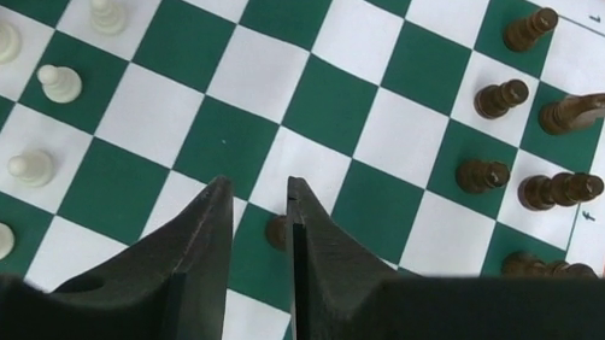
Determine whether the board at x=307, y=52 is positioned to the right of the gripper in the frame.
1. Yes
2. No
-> 1
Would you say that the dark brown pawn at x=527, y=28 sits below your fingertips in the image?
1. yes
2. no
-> 2
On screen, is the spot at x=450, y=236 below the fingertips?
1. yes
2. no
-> 1
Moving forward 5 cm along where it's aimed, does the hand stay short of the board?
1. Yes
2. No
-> 1
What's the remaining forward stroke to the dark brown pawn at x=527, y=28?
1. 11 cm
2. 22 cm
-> 1
